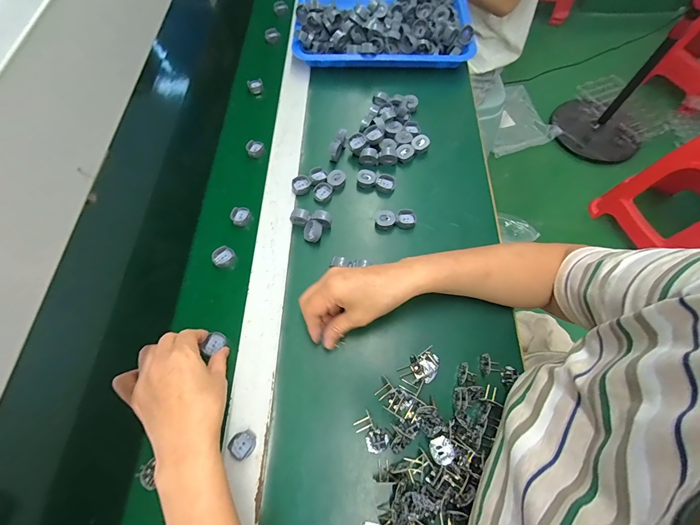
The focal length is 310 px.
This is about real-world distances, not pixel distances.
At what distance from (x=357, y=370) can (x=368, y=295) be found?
10.6cm

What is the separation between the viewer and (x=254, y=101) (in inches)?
22.29

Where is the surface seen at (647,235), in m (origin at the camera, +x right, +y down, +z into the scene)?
(1.070, -0.097, 1.121)

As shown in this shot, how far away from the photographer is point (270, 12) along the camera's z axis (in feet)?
2.188

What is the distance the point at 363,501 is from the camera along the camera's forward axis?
323 millimetres

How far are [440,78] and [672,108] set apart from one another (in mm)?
1621

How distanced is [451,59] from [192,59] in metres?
1.294

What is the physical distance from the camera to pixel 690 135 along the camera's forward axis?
136.0cm

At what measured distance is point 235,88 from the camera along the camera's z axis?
1.905ft

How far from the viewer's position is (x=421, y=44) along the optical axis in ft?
1.758

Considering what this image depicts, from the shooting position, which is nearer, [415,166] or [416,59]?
[415,166]

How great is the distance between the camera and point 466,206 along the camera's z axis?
465 millimetres

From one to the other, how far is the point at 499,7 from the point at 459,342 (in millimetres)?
718

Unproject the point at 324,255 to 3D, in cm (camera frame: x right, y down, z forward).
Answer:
(-3.6, -1.0, 44.6)

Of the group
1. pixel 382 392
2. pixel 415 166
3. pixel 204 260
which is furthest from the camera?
pixel 415 166

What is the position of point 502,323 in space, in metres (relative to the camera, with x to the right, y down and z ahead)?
(0.191, 0.076, 0.389)

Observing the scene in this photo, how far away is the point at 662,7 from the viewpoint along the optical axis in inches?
66.28

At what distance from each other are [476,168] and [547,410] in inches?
13.83

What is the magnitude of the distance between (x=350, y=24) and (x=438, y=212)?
1.243ft

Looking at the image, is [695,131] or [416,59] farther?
[695,131]

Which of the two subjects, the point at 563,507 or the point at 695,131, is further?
the point at 695,131

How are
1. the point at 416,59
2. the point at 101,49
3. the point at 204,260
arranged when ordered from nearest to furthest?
the point at 101,49 < the point at 204,260 < the point at 416,59

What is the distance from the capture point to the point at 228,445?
333 mm
